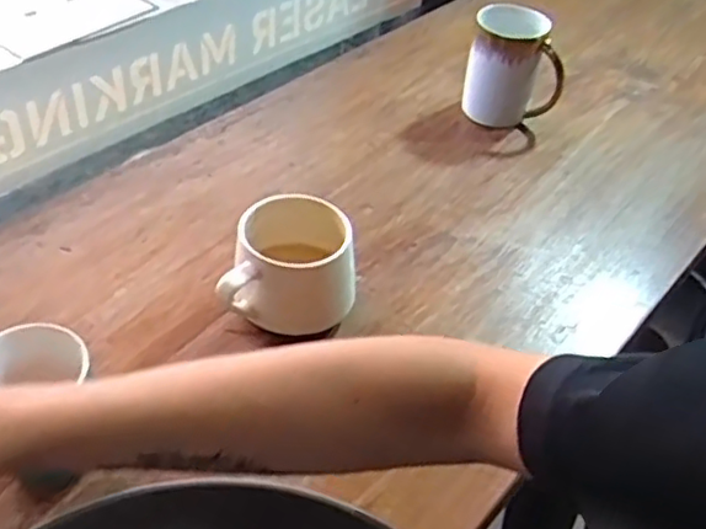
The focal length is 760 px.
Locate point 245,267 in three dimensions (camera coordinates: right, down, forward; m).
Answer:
(-0.071, 0.002, 0.504)

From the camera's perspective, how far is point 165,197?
2.112 feet

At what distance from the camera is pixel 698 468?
3.300 feet

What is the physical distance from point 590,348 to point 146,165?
1.350 feet

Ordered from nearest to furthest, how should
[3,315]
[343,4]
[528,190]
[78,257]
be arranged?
[3,315]
[78,257]
[528,190]
[343,4]

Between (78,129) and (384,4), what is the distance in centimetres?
45.3

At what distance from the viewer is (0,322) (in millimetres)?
528

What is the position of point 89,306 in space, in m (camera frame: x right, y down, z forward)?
(-0.190, 0.031, 0.551)

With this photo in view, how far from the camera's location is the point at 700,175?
2.378ft

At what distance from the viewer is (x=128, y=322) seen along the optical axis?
53.7 cm

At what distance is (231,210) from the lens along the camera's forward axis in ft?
2.055

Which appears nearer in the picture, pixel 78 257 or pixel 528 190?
pixel 78 257

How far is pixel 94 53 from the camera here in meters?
0.721

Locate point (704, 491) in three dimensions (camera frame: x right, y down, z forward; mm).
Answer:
(468, 302, 1012)

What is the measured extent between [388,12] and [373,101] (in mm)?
297

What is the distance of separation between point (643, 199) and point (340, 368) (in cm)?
43.1

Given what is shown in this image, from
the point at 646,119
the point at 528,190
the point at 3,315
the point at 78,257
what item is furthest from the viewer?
the point at 646,119

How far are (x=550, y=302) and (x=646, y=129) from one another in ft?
0.911

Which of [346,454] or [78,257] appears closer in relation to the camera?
[346,454]

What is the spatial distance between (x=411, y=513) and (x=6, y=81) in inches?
19.91

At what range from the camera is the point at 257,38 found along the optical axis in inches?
34.47

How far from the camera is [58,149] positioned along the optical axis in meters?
0.749
